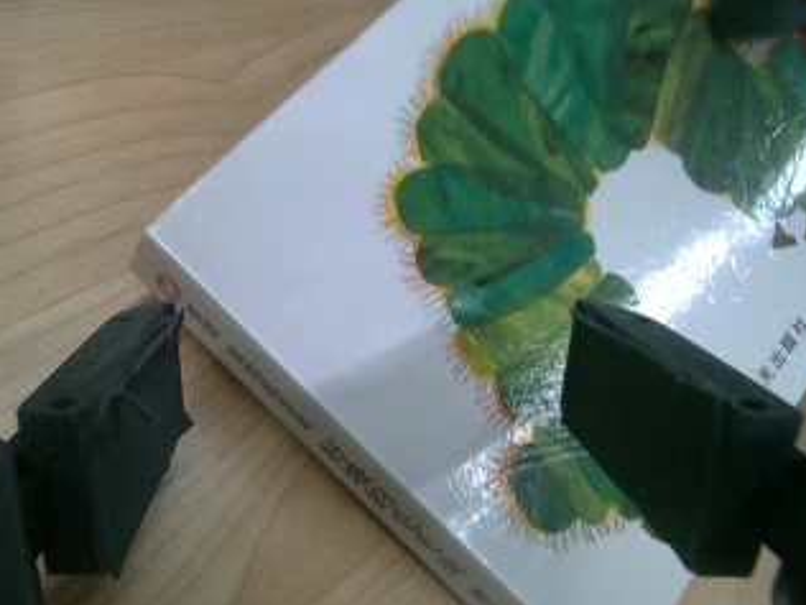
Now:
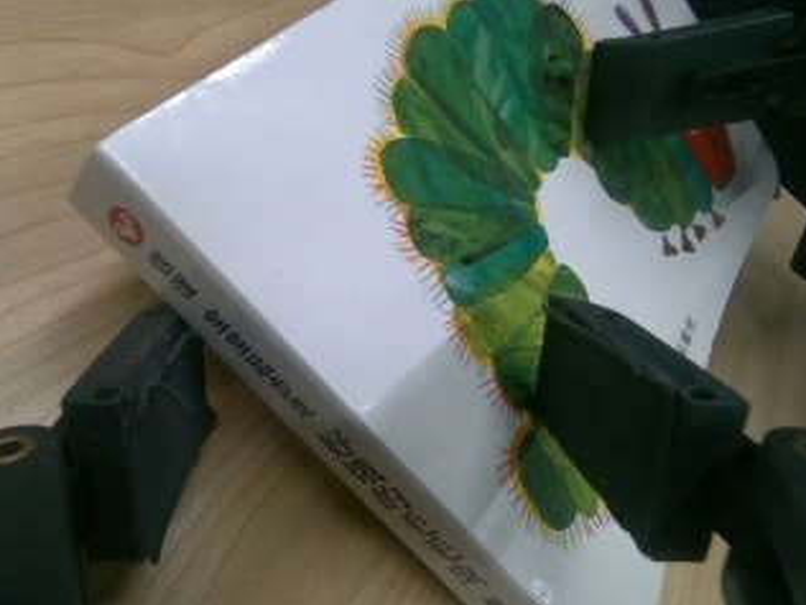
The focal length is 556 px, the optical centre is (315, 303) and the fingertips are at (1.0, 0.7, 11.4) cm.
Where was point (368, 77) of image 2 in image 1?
[392, 110]
